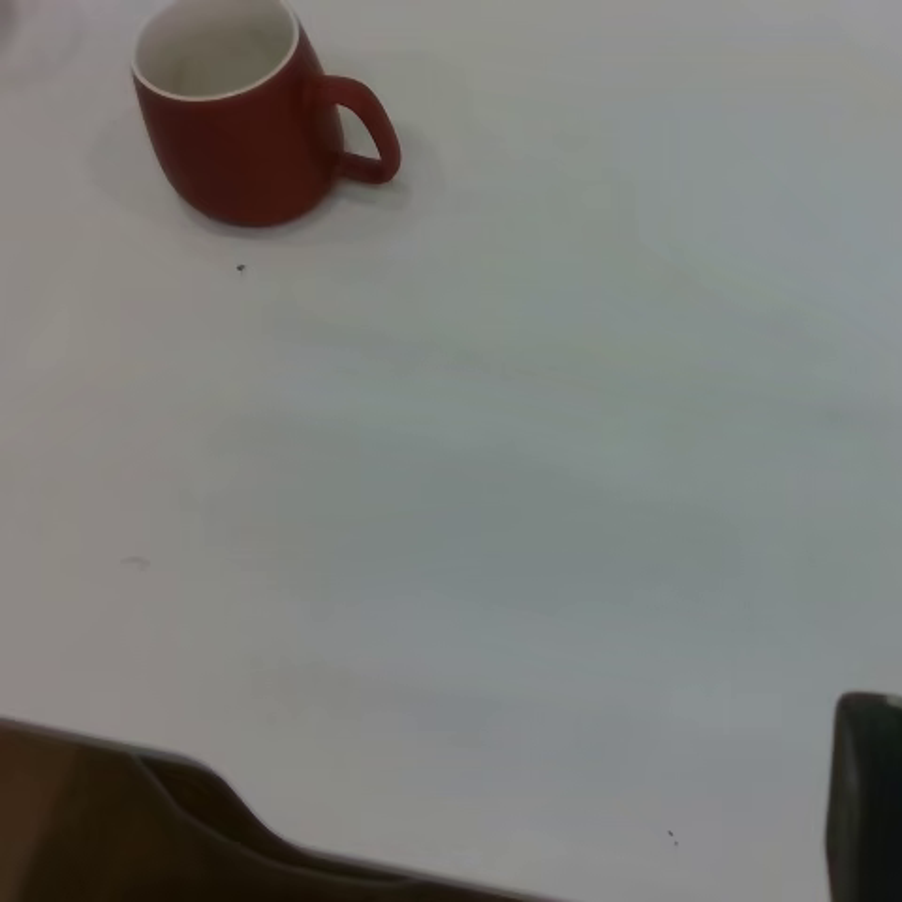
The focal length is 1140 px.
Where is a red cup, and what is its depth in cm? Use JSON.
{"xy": [241, 111], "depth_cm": 53.0}
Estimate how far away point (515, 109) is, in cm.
63.4
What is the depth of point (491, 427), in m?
0.535
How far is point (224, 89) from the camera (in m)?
0.572
